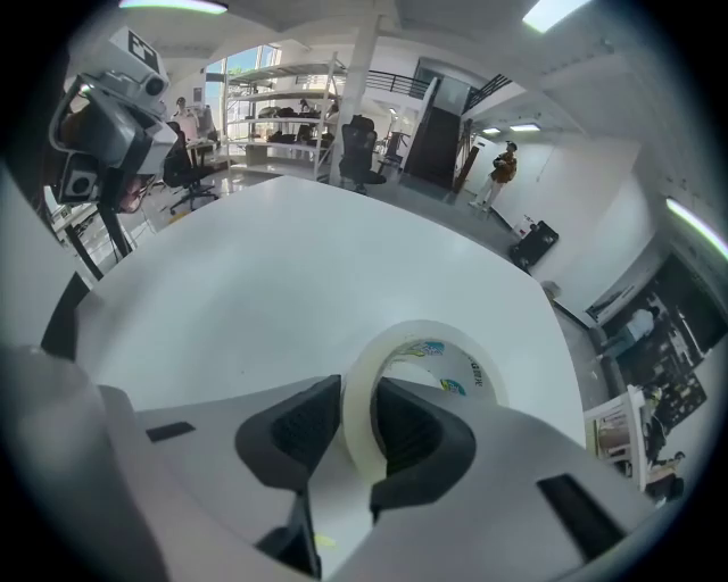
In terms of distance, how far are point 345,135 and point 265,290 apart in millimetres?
2407

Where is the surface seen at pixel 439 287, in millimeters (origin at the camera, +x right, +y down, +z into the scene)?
(106, -9, 221)

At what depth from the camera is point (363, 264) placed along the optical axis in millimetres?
218

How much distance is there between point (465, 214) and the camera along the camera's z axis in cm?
289.1

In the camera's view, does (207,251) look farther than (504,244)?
No

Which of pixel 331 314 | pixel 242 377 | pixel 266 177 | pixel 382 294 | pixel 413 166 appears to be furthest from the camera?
pixel 413 166

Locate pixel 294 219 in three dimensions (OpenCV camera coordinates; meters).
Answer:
(-0.110, -0.120, 0.255)

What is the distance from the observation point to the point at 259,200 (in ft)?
0.93

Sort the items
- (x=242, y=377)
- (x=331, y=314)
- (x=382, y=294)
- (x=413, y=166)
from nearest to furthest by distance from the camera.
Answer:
(x=242, y=377) < (x=331, y=314) < (x=382, y=294) < (x=413, y=166)

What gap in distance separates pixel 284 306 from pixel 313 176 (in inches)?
121.94

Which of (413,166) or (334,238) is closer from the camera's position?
(334,238)

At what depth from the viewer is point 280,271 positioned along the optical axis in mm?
184

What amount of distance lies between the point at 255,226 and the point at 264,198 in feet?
0.38

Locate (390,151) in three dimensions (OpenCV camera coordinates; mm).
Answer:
(950, -4684, 4648)

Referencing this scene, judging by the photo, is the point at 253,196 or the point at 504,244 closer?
the point at 253,196

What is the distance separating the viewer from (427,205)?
283.3cm

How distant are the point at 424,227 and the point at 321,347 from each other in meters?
0.30

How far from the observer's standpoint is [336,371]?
129 millimetres

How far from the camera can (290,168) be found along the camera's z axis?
255.5 cm

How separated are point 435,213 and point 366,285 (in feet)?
10.58

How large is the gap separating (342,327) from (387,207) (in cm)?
30.0

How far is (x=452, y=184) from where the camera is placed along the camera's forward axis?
12.733 feet

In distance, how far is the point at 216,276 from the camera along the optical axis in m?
0.16
